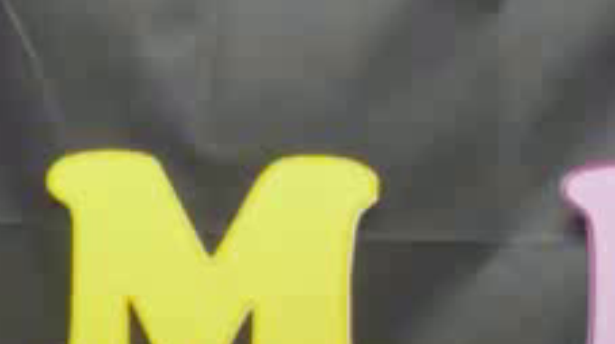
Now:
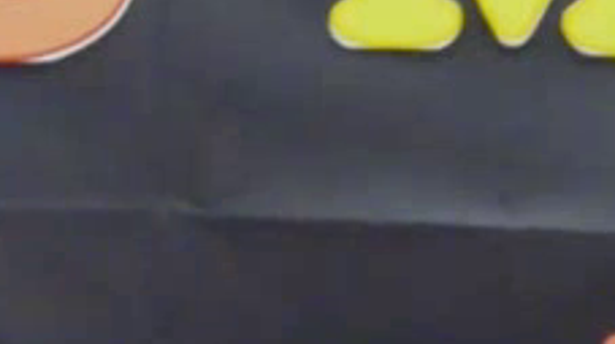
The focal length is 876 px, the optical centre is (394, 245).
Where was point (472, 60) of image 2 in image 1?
out of view
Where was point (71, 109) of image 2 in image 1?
out of view
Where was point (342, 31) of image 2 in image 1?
out of view
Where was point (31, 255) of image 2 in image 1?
out of view
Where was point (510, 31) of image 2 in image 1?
out of view
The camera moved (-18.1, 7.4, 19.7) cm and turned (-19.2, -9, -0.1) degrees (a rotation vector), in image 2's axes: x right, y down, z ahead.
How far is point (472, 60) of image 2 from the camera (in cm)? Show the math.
In image 1: out of view, so can't triangulate
Depth by eye ≈ 74.2 cm
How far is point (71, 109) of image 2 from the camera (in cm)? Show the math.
In image 1: out of view, so can't triangulate
Depth by eye ≈ 75.6 cm
